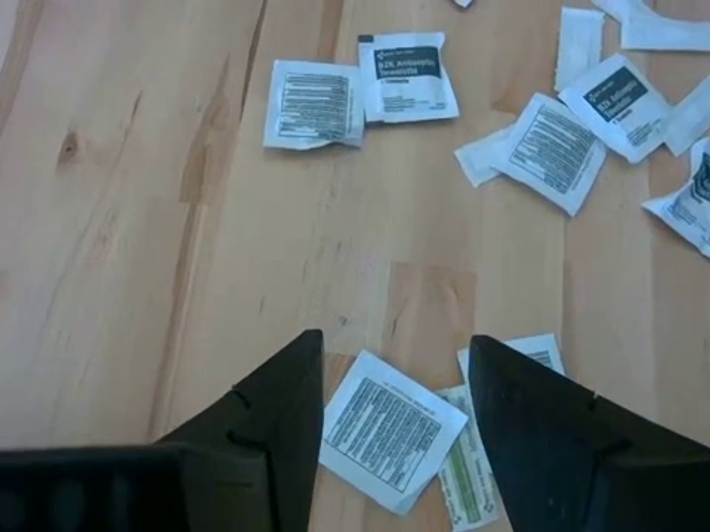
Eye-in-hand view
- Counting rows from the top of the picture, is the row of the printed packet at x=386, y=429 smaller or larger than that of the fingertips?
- Larger
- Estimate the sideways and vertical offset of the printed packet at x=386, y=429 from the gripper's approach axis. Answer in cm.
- Right by 0.2 cm, down by 8.6 cm
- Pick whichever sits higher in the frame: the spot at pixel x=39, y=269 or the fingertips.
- The spot at pixel x=39, y=269
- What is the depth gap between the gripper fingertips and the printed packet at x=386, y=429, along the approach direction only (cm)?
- 8.2 cm
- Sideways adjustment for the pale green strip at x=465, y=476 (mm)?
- Right by 37 mm
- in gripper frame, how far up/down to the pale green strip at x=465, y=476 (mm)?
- Down by 105 mm
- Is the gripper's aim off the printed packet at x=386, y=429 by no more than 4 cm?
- No
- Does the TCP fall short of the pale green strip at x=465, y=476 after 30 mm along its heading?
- Yes
